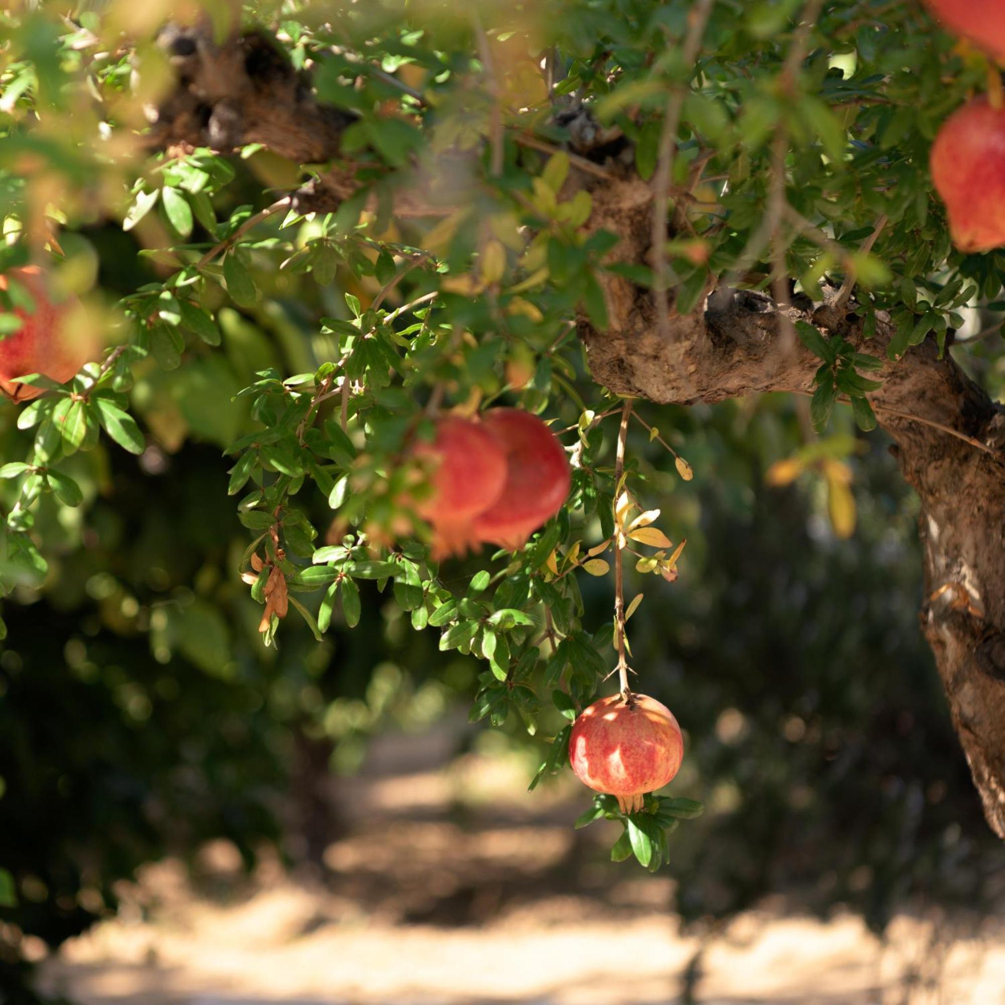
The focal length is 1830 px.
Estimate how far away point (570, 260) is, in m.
1.184
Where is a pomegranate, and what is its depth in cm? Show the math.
Location: (459, 480)
Edges: (447, 555), (468, 420)
Apparent span = √((468 - 447)² + (555 - 420)²) = 137 px
True span ≈ 8.2 cm
Depth = focal length · true span / apparent span = 1830 · 8.2 / 137 = 109.5 cm
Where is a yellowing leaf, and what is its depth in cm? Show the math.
Location: (840, 506)
Edges: (828, 472), (846, 536)
Apparent span = √((846 - 828)² + (536 - 472)²) = 66 px
True span ≈ 3.8 cm
Depth = focal length · true span / apparent span = 1830 · 3.8 / 66 = 105.4 cm
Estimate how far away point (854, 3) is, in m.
1.286
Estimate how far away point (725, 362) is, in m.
1.580
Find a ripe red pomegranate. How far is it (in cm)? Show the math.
Location: (523, 478)
Edges: (514, 549), (530, 414)
Apparent span = √((530 - 514)² + (549 - 414)²) = 136 px
True span ≈ 8.8 cm
Depth = focal length · true span / apparent span = 1830 · 8.8 / 136 = 118.4 cm
